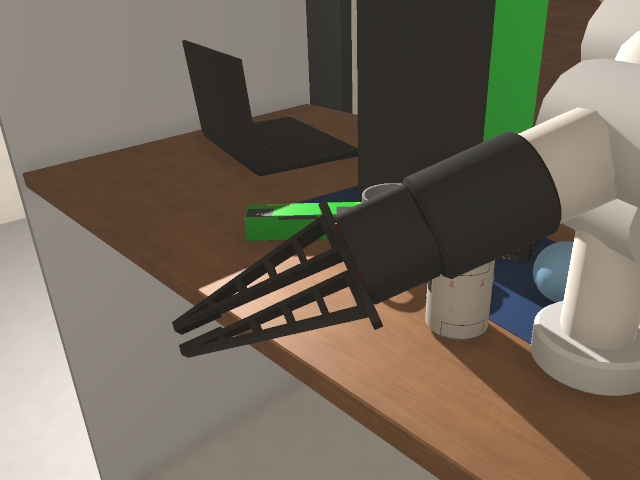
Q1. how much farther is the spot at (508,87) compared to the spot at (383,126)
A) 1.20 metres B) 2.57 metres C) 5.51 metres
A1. B)

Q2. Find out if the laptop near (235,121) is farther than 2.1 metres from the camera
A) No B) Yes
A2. A)

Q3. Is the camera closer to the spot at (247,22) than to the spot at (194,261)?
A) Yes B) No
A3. B)

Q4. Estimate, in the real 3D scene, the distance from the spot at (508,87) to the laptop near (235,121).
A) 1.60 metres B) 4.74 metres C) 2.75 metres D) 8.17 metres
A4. C)

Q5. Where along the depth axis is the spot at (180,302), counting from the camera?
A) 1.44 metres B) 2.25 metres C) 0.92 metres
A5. A)

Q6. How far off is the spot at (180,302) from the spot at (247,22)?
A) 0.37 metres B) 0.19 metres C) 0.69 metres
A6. C)

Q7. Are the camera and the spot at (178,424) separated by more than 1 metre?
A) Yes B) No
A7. A)

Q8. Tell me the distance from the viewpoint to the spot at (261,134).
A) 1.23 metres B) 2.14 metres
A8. A)

